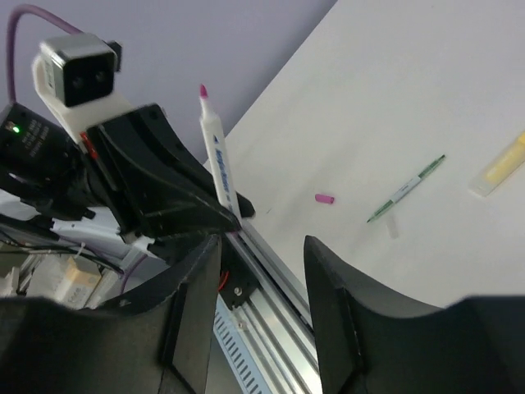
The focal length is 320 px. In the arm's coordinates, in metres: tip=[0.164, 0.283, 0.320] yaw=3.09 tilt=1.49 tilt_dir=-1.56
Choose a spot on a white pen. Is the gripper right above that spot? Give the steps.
White pen: at (210, 121)
Where the gripper would land: (431, 342)
Offset right in the picture ≈ -0.026 m
Offset up in the picture ≈ 0.084 m
Picture right, in the arm's axes = (cos(yaw), sin(yaw)) = (cos(3.09), sin(3.09)) = (-0.999, 0.052)
Picture up, in the arm's axes = (-sin(yaw), cos(yaw)) = (-0.052, -0.999)
Move = offset right × picture right + offset up × picture up = -0.026 × (-0.999, 0.052) + 0.084 × (-0.052, -0.999) = (0.022, -0.085) m
Target = tip + move = (0.164, 0.283) + (0.022, -0.085) = (0.186, 0.198) m
Length of the move = √(0.022² + (-0.085)²) = 0.088 m
Lined up (within 0.02 m)? 0.088 ≥ 0.02, so no
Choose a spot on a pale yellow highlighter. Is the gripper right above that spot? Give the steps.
Pale yellow highlighter: at (507, 162)
Where the gripper would land: (431, 342)
Offset right in the picture ≈ 0.140 m
Offset up in the picture ≈ 0.182 m
Picture right, in the arm's axes = (cos(yaw), sin(yaw)) = (cos(3.09), sin(3.09)) = (-0.999, 0.052)
Picture up, in the arm's axes = (-sin(yaw), cos(yaw)) = (-0.052, -0.999)
Move = offset right × picture right + offset up × picture up = 0.140 × (-0.999, 0.052) + 0.182 × (-0.052, -0.999) = (-0.149, -0.175) m
Target = tip + move = (0.164, 0.283) + (-0.149, -0.175) = (0.015, 0.108) m
Length of the move = √((-0.149)² + (-0.175)²) = 0.230 m
Lined up (within 0.02 m)? 0.230 ≥ 0.02, so no
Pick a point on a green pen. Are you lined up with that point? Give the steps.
Green pen: at (408, 186)
Where the gripper would land: (431, 342)
Offset right in the picture ≈ 0.027 m (measured in the arm's xy plane; from this camera angle, the point appears left of the landing spot)
Offset up in the picture ≈ 0.196 m
Picture right, in the arm's axes = (cos(yaw), sin(yaw)) = (cos(3.09), sin(3.09)) = (-0.999, 0.052)
Picture up, in the arm's axes = (-sin(yaw), cos(yaw)) = (-0.052, -0.999)
Move = offset right × picture right + offset up × picture up = 0.027 × (-0.999, 0.052) + 0.196 × (-0.052, -0.999) = (-0.037, -0.194) m
Target = tip + move = (0.164, 0.283) + (-0.037, -0.194) = (0.127, 0.089) m
Length of the move = √((-0.037)² + (-0.194)²) = 0.197 m
Lined up (within 0.02 m)? 0.197 ≥ 0.02, so no
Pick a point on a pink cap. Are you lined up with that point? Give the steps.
Pink cap: at (323, 199)
Where the gripper would land: (431, 342)
Offset right in the picture ≈ -0.102 m
Offset up in the picture ≈ 0.227 m
Picture right, in the arm's axes = (cos(yaw), sin(yaw)) = (cos(3.09), sin(3.09)) = (-0.999, 0.052)
Picture up, in the arm's axes = (-sin(yaw), cos(yaw)) = (-0.052, -0.999)
Move = offset right × picture right + offset up × picture up = -0.102 × (-0.999, 0.052) + 0.227 × (-0.052, -0.999) = (0.090, -0.232) m
Target = tip + move = (0.164, 0.283) + (0.090, -0.232) = (0.254, 0.051) m
Length of the move = √(0.090² + (-0.232)²) = 0.249 m
Lined up (within 0.02 m)? 0.249 ≥ 0.02, so no
